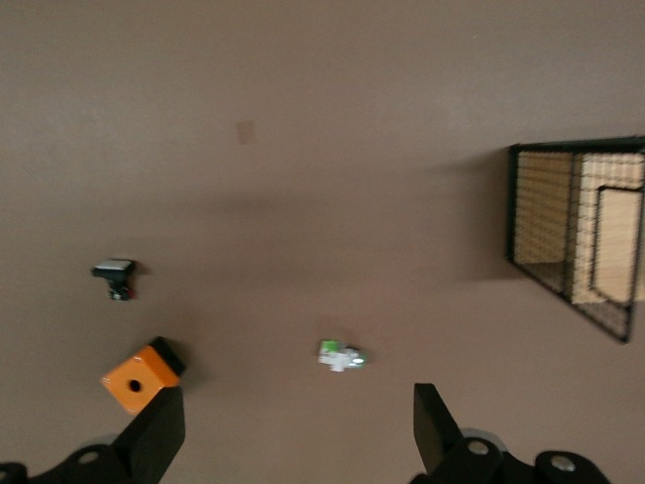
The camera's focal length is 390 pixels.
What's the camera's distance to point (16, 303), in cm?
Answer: 61.8
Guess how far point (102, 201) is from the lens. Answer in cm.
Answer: 56.7
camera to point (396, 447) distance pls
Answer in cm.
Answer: 63.4
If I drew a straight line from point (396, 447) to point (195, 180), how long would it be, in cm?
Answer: 52.3
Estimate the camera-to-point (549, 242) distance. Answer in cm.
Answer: 52.5
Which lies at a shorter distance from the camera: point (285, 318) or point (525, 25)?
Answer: point (525, 25)
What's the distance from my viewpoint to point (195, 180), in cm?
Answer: 54.9
